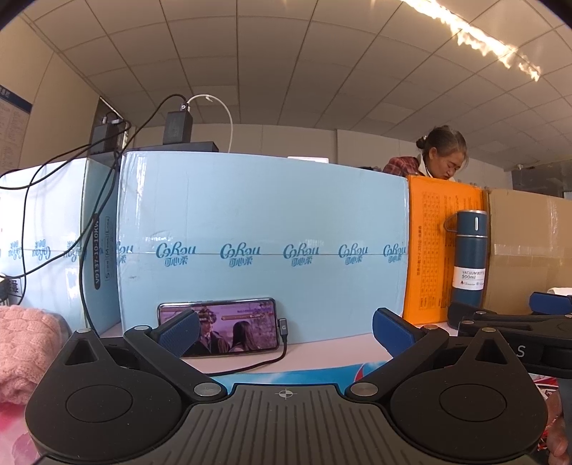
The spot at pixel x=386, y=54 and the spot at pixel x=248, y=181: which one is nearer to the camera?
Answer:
The spot at pixel x=248, y=181.
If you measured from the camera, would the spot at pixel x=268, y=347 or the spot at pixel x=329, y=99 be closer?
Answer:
The spot at pixel x=268, y=347.
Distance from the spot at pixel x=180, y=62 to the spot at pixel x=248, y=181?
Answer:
273 cm.
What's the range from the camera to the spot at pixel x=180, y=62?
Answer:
211 cm.
